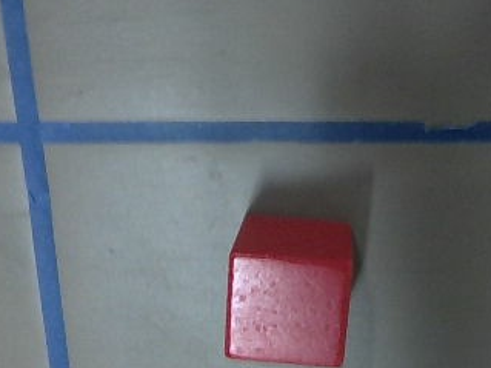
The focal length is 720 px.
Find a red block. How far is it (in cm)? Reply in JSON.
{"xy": [290, 281], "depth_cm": 30.1}
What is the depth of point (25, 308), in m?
0.374
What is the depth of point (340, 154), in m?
0.341
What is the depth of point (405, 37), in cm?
32.1
